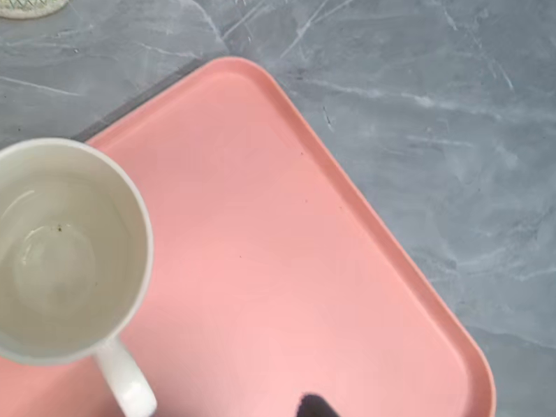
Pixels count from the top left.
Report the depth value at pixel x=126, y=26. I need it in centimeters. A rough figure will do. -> Roughly 31 centimeters.
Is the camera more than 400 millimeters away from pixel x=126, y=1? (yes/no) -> No.
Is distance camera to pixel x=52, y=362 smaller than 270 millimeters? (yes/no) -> Yes.
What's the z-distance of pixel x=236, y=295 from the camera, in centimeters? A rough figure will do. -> Roughly 30 centimeters.
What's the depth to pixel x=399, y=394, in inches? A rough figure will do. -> Roughly 13 inches.
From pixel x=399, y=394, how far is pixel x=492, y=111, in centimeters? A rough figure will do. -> Roughly 22 centimeters.
